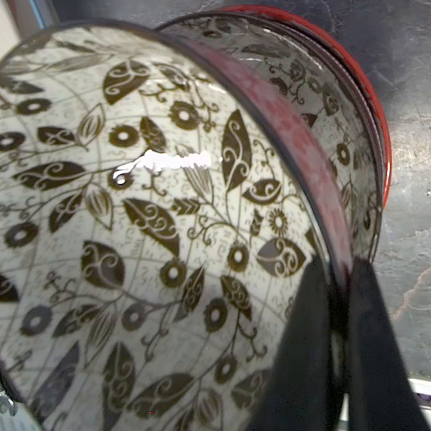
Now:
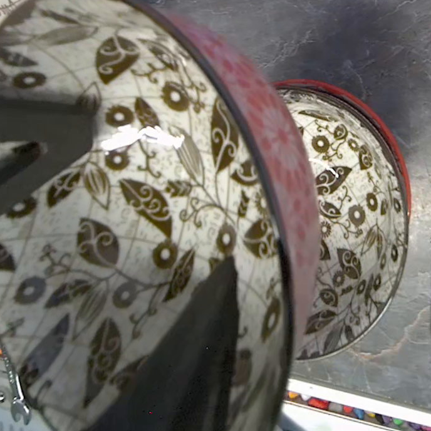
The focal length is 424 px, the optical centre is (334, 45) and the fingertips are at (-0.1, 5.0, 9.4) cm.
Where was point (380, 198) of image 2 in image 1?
[352, 148]
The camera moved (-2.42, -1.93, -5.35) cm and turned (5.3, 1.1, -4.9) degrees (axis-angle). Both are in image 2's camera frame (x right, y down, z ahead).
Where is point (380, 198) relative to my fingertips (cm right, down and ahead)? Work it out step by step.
In image 1: (352, 148)
Lens distortion: small
With the camera's turn undone = (352, 148) rotated by (-5.3, -1.1, 4.9) degrees = (333, 191)
Shift in x = 333 - 380 = -47 px
Pixels from centre = 333 - 334 = -1 px
Depth = (focal length · move right - pixels from centre · move ahead) / shift = (424 · (-2.42) - (-1) · (-5.35)) / (-47) = (-1026.08 - 5.35) / (-47) = -1031.43 / (-47) = 21.9 cm
Right of the camera ≈ 2.4 cm
Down from the camera ≈ 7.4 cm
From the fingertips = (right, down, depth) - fingertips = (2.4, 7.4, 21.9) - (-0.1, 5.0, 9.4) = (2.5, 2.4, 12.5) cm
Between the fingers? no
